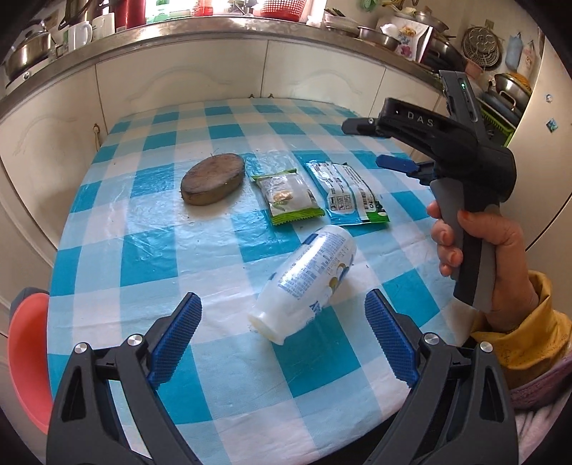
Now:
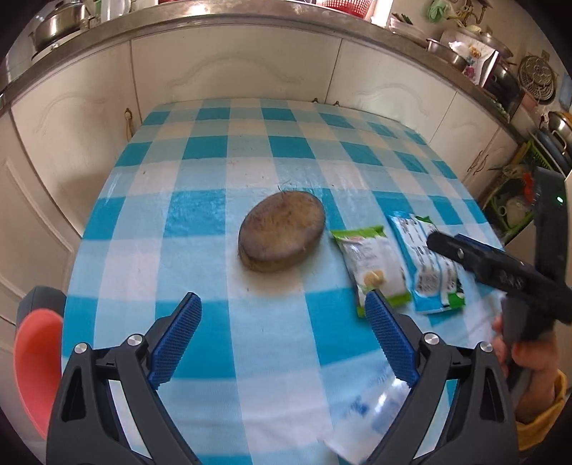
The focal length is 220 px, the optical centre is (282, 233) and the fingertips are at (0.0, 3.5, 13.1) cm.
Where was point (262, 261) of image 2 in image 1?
[195, 193]
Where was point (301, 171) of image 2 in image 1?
[232, 145]
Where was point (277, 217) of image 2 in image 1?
[208, 169]
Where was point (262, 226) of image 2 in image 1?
[196, 175]
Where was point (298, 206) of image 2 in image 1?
[224, 162]
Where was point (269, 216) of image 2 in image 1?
[202, 169]
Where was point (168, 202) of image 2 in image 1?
[134, 177]
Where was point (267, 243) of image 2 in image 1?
[200, 183]
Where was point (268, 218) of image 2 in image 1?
[201, 170]
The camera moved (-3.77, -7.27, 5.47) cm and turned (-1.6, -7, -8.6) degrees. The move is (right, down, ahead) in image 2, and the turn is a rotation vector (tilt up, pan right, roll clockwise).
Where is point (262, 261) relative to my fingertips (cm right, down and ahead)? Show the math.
Match in image 1: (195, 193)
Lens distortion: small
Corrected for the turn = (195, 193) rotated by (1.6, 7, 8.6) degrees = (231, 178)
Disparity in y = 178 − 261 = -83 px
Pixels from centre = 178 − 233 = -55 px
Depth = (focal length × move down − pixels from centre × move ahead) / disparity = (220 × (-7.27) − (-55) × 5.47) / (-83) = (-1599.4 − (-300.85)) / (-83) = -1298.55 / (-83) = 15.6 cm
Right of the camera = (x − centre x) × depth / focal length = (262 − 282) × 15.6 / 220 = -1.4 cm
Down from the camera = (y − centre y) × depth / focal length = (261 − 233) × 15.6 / 220 = 2.0 cm
Offset = (right, down, depth) − fingertips = (-1.4, 2.0, 15.6) − (0.0, 3.5, 13.1) = (-1.4, -1.5, 2.5) cm
Between the fingers? no
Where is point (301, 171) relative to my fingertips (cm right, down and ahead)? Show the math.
Match in image 1: (232, 145)
Lens distortion: too large to triangulate
Estimated depth ≈ 24.3 cm
Right of the camera ≈ 2.1 cm
Down from the camera ≈ -7.1 cm
Offset = (right, down, depth) − fingertips = (2.1, -7.1, 24.3) − (0.0, 3.5, 13.1) = (2.1, -10.6, 11.2) cm
Between the fingers? no
